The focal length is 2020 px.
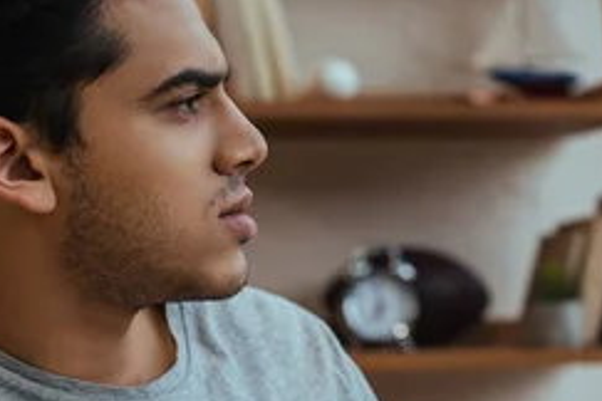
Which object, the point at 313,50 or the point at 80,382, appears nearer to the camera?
the point at 80,382

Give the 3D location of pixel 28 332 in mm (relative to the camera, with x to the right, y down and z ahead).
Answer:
(-203, 99, 1502)

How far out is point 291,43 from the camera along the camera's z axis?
3901 mm

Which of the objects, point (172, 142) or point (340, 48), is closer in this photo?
point (172, 142)

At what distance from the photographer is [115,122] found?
1.55 m

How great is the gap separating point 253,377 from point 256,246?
2.25 m

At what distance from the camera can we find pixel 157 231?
4.99ft

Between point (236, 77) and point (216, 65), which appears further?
point (236, 77)

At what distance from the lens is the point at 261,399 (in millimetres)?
1569

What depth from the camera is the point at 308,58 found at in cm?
390

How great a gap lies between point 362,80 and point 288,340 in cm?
230

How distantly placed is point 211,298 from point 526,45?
8.13 feet

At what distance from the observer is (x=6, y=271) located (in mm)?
1534

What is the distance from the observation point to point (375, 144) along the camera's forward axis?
391 cm

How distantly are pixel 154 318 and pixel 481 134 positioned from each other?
2.36 meters

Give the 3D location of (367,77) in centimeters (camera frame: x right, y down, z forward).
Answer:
(13, -24, 390)

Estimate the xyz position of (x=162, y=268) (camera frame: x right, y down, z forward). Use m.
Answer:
(-0.10, 0.05, 1.52)

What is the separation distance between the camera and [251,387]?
1.58 meters

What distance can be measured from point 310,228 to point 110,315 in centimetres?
235

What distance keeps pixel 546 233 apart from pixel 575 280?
0.37 m

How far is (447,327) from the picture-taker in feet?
12.0
